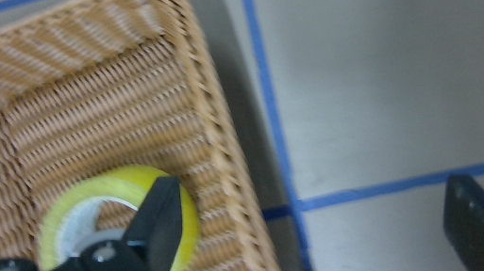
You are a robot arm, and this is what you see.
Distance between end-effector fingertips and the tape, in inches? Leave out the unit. 10.4
